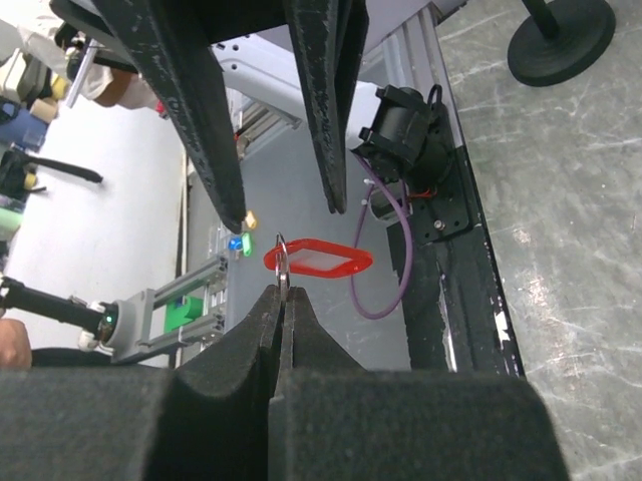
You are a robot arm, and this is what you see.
**Question:** Does point column 62, row 116 appear closer to the camera than point column 237, row 126 in this picture? Reply YES or NO.
**Answer:** NO.

**Question:** What's the camera depth reading for point column 80, row 263?
**Answer:** Roughly 231 centimeters.

**Question:** For my depth test, please say which of point column 465, row 335 and point column 70, row 272 is the farther object.
**Answer:** Point column 70, row 272.

**Question:** depth from camera for point column 191, row 256
**Answer:** Roughly 268 centimeters.

**Question:** Can you tell if point column 191, row 237 is more than 700 centimeters away from the camera? Reply YES or NO.
**Answer:** NO.

**Question:** Tell me the distance between point column 191, row 256 and point column 465, row 335.
**Answer:** Roughly 241 centimeters.

**Question:** Between point column 237, row 126 and point column 62, row 116, how far is it?
**Answer:** Roughly 211 centimeters.

